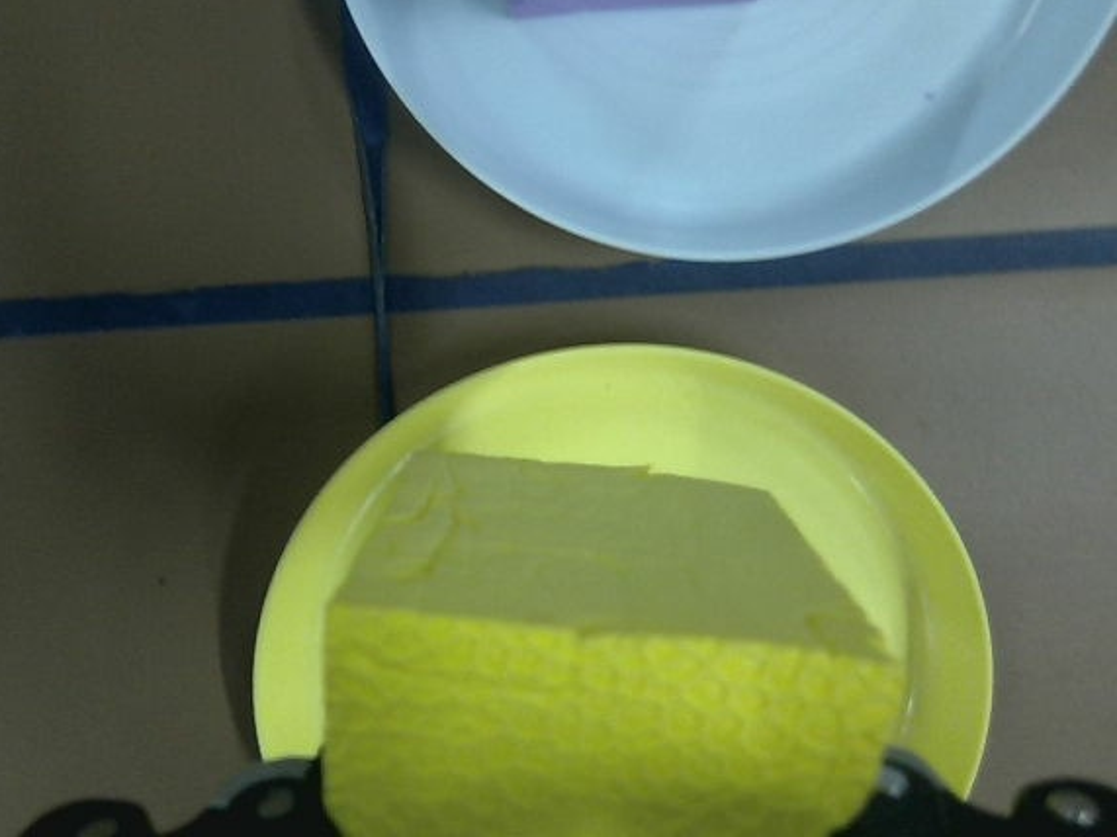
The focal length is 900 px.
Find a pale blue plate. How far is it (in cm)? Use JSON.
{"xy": [789, 122], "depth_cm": 21.8}
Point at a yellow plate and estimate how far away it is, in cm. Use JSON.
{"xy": [683, 411], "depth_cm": 23.2}
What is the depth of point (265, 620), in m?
0.237
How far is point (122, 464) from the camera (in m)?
0.243
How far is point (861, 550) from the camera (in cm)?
23.7
